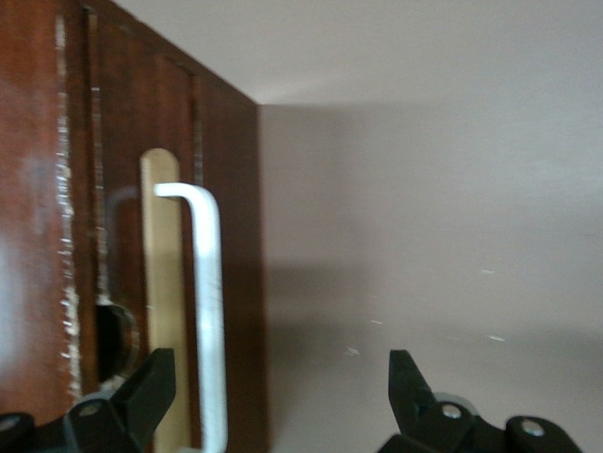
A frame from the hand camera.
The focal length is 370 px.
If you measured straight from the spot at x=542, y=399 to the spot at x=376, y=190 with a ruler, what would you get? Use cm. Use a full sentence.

In the real scene, the spot at x=542, y=399 and the spot at x=376, y=190 are separated by 21.1 cm, point to point.

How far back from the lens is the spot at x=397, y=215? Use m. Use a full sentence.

The distance from the camera to the spot at x=397, y=215 is 0.313 m.

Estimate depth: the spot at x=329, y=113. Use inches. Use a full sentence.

The spot at x=329, y=113 has a depth from the camera of 12.9 in.

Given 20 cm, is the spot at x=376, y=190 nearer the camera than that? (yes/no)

No

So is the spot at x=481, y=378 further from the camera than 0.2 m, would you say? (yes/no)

Yes

